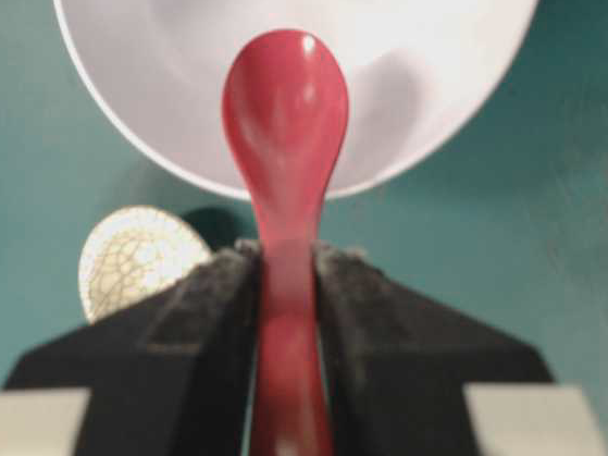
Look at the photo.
Does pixel <551, 32> appear closer to the camera than pixel <82, 272> in this picture?
yes

Work out which of pixel <544, 109> and pixel <473, 93> is closer to the camera.
pixel <473, 93>

Compare the depth of pixel <530, 8> and pixel <475, 251>; which is closer to the camera?
pixel <530, 8>

How much distance separates the camera from pixel <359, 37>?
262 millimetres

